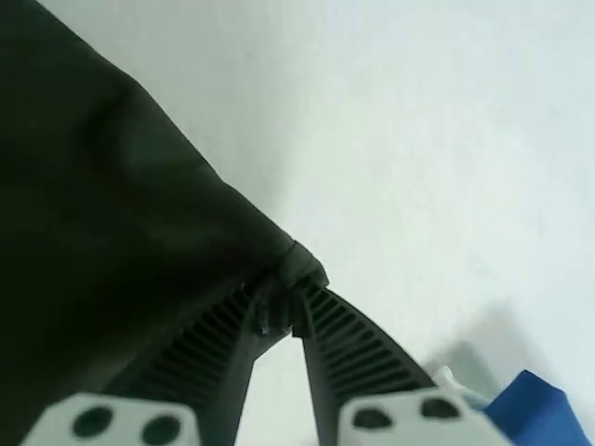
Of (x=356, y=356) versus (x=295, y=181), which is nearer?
(x=356, y=356)

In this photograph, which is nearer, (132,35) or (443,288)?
(132,35)

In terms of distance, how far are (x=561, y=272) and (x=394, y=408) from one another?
158 millimetres

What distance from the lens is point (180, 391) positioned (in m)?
0.083

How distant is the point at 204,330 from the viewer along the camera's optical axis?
0.332 ft

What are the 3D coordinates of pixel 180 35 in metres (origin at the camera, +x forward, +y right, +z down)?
(0.150, -0.045, -0.067)

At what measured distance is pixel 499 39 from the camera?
6.66 inches

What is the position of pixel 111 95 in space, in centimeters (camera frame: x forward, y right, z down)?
(14.3, -6.6, -4.3)

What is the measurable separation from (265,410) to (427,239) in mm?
102

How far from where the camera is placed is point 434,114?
0.171 m

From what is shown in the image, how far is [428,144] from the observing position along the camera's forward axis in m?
0.173

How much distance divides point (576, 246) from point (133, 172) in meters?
0.193

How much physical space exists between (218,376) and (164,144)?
91 millimetres

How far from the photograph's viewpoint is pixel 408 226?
17.8 cm

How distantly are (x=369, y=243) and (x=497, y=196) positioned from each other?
60 millimetres

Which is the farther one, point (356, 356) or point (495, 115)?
point (495, 115)

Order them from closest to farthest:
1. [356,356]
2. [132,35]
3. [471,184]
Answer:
[356,356] → [132,35] → [471,184]

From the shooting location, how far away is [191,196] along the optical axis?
0.151 m

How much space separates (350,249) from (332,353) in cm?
8.4

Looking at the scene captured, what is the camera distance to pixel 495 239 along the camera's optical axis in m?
0.186

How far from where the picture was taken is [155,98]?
0.153 meters

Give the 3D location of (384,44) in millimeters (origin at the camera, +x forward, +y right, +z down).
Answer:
(162, 30, -69)

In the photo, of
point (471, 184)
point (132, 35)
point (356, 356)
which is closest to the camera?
point (356, 356)
